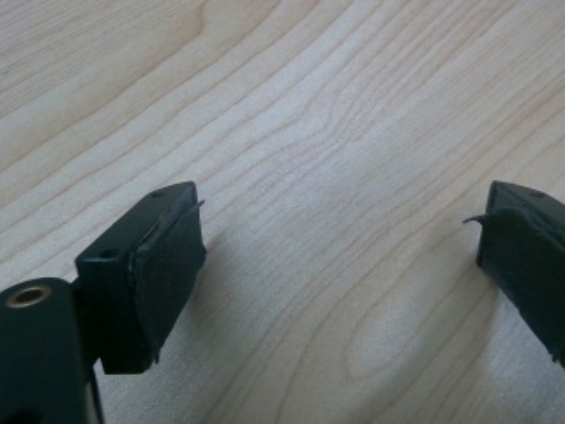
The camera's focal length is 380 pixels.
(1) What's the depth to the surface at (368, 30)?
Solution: 139 millimeters, roughly.
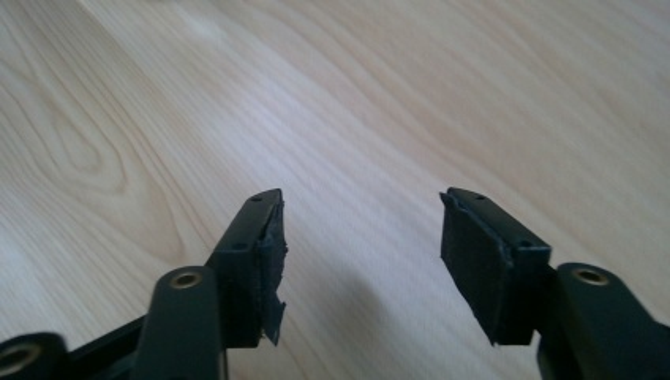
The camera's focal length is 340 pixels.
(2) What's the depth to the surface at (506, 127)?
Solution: 183 millimeters, roughly.
